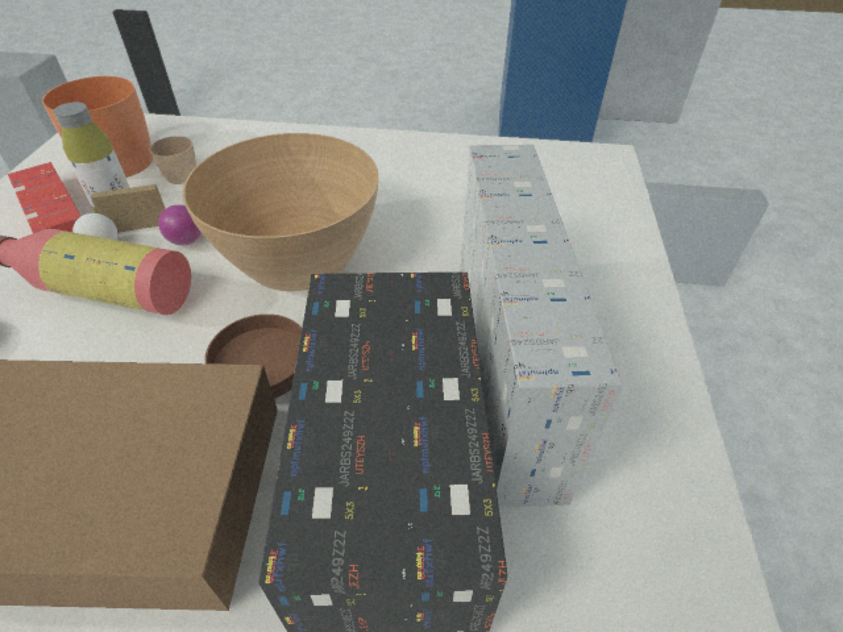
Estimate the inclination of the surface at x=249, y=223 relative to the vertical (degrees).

28

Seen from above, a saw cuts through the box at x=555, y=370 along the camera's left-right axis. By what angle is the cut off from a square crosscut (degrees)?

3

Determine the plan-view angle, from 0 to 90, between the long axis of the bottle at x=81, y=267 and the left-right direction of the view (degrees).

14

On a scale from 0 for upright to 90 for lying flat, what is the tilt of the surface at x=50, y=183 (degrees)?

90

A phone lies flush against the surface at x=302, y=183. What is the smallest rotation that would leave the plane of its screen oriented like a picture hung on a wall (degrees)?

23

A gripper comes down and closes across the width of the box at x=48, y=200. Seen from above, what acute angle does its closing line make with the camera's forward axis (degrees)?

53

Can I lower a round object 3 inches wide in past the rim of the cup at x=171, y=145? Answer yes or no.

No

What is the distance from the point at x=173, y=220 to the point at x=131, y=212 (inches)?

3

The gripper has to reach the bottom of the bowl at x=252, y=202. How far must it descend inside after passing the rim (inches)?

4

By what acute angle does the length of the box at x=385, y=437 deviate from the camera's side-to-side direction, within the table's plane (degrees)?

88

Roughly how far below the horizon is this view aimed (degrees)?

46

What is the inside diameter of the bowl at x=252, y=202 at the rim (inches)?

7

